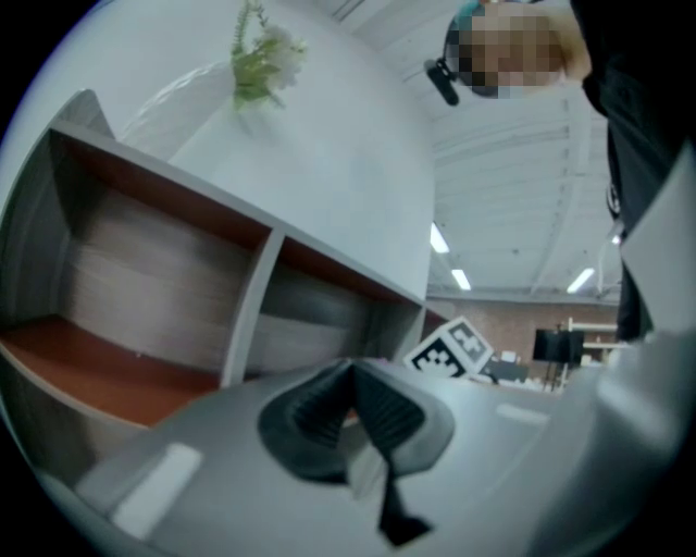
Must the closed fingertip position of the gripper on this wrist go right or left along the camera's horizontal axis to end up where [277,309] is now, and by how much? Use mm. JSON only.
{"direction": "left", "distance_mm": 132}

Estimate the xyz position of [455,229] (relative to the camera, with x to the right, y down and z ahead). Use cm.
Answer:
(169.2, -79.4, 229.9)

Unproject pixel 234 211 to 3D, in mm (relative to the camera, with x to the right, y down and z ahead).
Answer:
(-98, -57, 118)

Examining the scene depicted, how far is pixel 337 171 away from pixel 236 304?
1.154 feet

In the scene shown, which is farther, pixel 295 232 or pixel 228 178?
pixel 228 178

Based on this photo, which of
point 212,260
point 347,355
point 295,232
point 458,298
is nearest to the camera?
point 295,232

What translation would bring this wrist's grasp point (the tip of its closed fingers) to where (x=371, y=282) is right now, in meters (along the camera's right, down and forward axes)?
(0.026, -0.048, 0.138)

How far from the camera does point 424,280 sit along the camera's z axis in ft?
2.166

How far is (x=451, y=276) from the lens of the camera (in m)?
3.992

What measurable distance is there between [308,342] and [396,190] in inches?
21.23

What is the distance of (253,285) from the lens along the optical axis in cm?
12.7

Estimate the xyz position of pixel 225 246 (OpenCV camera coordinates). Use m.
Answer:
(-0.181, -0.047, 0.205)

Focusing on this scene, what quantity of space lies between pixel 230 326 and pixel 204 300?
5.3 centimetres

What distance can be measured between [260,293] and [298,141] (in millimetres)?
340

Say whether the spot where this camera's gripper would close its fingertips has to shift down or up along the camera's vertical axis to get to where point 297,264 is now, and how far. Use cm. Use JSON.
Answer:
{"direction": "up", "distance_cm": 7.5}

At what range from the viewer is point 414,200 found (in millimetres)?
614

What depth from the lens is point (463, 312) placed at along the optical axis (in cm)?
438.7

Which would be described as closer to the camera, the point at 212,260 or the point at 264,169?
the point at 212,260

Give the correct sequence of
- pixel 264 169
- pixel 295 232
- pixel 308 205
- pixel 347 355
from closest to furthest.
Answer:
pixel 295 232 → pixel 264 169 → pixel 308 205 → pixel 347 355

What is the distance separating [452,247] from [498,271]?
1511 millimetres

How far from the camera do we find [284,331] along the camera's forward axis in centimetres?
27.5

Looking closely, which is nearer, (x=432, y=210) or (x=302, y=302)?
(x=302, y=302)

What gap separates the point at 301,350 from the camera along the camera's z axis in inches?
11.58

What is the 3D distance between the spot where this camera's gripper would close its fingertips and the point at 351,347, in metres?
0.283

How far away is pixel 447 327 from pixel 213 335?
1.029ft

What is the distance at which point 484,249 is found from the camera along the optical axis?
2.496m

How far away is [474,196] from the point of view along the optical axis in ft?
5.214
